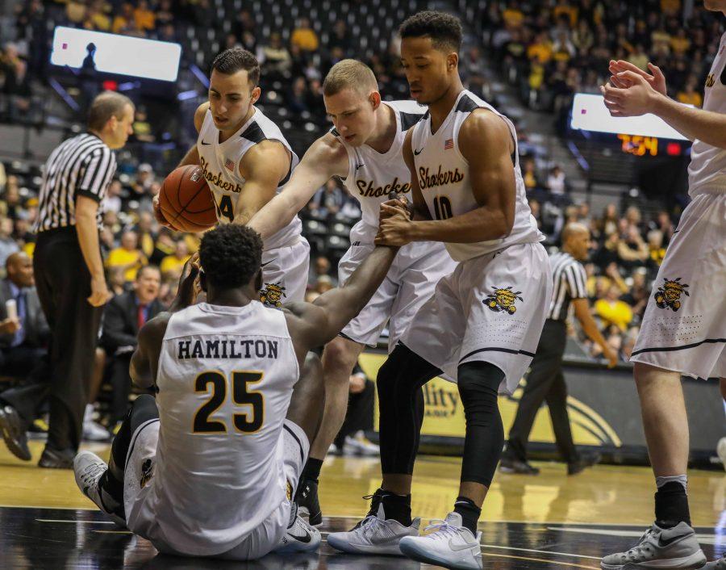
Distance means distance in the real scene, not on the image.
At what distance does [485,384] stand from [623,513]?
299 centimetres

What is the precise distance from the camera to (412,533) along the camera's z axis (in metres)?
4.05

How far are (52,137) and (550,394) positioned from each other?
10206 millimetres

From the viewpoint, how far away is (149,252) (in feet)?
41.8

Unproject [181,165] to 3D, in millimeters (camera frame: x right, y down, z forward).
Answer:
(-1010, -668, 5320)

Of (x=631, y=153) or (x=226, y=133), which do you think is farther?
(x=631, y=153)

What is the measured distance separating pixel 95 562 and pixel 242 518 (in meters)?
0.52

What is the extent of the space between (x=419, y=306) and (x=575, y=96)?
55.7 ft

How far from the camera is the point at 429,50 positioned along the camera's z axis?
3869 millimetres

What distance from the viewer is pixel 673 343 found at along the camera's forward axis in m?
3.69

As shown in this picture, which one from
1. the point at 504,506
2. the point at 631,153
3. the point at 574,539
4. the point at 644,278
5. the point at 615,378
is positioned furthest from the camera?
the point at 631,153

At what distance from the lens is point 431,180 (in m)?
4.00

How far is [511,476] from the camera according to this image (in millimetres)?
8203

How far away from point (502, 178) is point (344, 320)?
0.84 metres

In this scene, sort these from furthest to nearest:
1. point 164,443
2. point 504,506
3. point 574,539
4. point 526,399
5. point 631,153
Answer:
1. point 631,153
2. point 526,399
3. point 504,506
4. point 574,539
5. point 164,443

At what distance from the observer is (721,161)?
12.3 feet

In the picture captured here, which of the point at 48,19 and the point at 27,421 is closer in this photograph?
the point at 27,421

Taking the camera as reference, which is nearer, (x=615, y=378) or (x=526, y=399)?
(x=526, y=399)

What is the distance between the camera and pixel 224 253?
3.29m

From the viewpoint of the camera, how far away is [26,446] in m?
6.39

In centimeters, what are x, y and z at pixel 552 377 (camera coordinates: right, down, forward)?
(171, 83, 861)

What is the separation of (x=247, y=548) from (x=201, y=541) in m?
0.19

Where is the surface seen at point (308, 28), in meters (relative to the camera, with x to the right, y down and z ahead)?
(-1.20, -5.66, 21.08)
